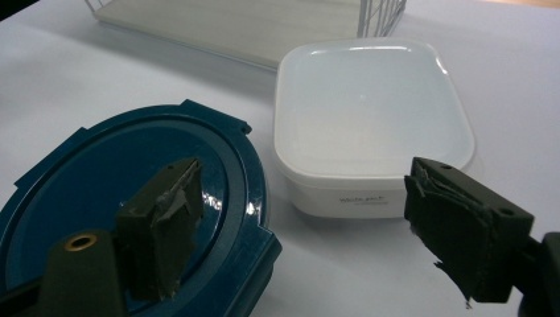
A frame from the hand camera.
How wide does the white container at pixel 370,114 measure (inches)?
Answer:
Around 4.3 in
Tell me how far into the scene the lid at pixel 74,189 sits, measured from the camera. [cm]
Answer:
Around 17.0 cm
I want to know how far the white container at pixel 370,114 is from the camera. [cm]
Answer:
Around 17.7 cm
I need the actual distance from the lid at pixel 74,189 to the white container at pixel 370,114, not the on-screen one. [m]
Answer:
Around 0.184 m
